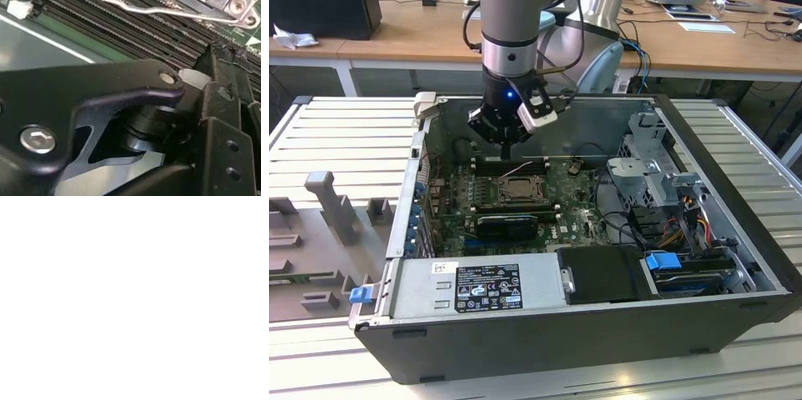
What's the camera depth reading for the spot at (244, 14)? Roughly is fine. 19 cm
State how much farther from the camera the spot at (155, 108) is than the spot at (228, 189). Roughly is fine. 3 cm
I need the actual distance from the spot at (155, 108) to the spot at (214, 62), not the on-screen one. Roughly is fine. 4 cm
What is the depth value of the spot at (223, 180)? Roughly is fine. 8 cm
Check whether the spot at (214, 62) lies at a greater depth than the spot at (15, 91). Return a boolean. true
